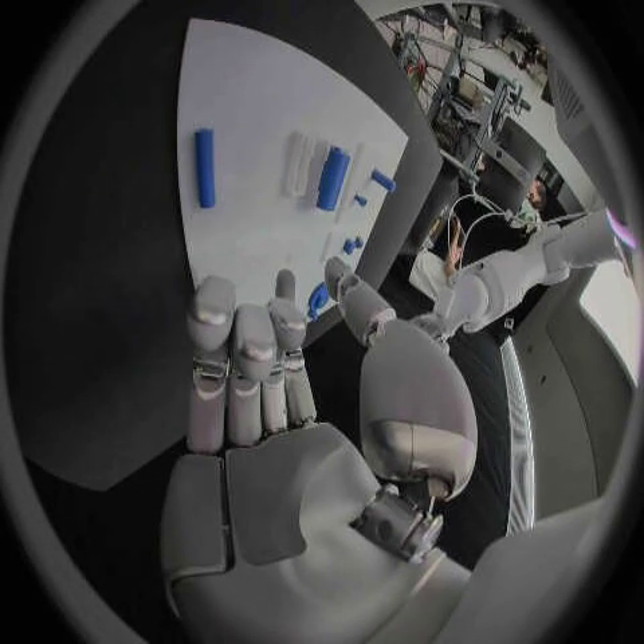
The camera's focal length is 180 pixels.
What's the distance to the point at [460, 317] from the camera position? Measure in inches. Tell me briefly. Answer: The range from the camera to the point at [460, 317] is 10.5 inches.
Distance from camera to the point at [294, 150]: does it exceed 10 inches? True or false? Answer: False.
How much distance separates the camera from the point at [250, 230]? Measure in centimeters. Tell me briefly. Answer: The point at [250, 230] lies at roughly 17.4 centimeters from the camera.
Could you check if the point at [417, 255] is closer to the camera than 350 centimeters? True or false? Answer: True.
